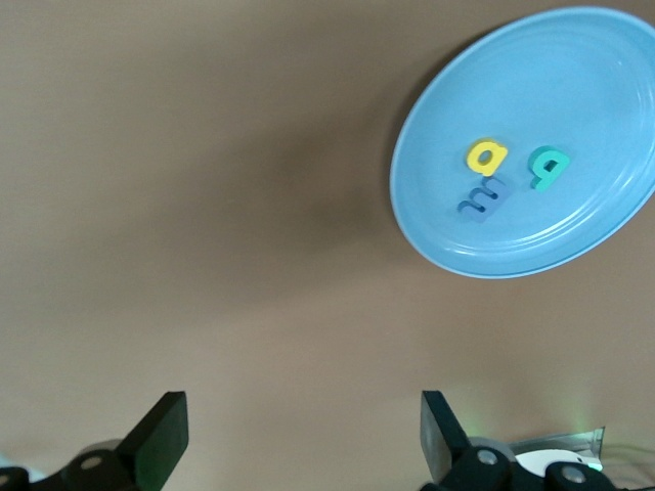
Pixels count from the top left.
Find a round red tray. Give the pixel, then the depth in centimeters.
Round red tray not found.
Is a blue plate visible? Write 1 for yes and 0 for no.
1
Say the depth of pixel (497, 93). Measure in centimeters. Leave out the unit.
26.1
